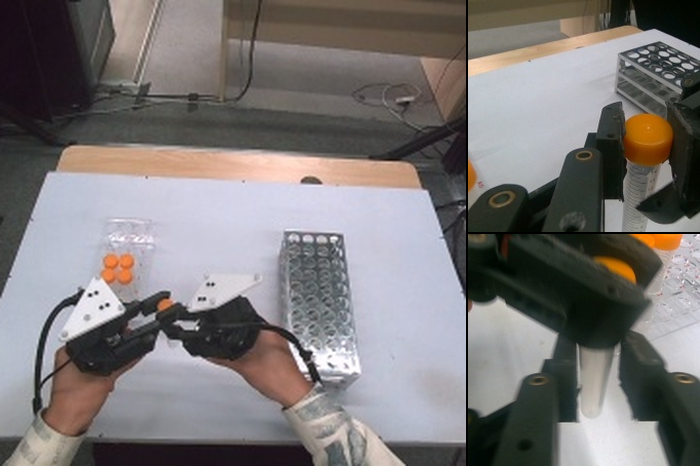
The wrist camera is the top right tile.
**Question:** what depth is pixel (522, 100) at
(in inches) Answer in a sentence.
**Answer:** That's 14.5 in.

**Question:** distance pixel (522, 100) and the orange cap at (648, 139)
(in inches) Tell me briefly.
**Answer:** roughly 11.8 in

**Question:** Need the closer of pixel (514, 153) and pixel (626, 141) to the camera. Answer in a sentence.
**Answer:** Pretty sure it's pixel (626, 141).

**Question:** If I drew a straight line from pixel (540, 37) to pixel (626, 141), how long would it be (inches)? Tell me briefly.
**Answer:** Approximately 90.1 in.

**Question:** Estimate the camera's range to the orange cap at (648, 139). (in inches) Answer in a sentence.
**Answer:** The depth is 3.8 in.

**Question:** Taking depth into account, what's the distance between pixel (646, 105) and pixel (478, 6) (inches)? Tell me briefly.
**Answer:** Best guess: 55.6 in.

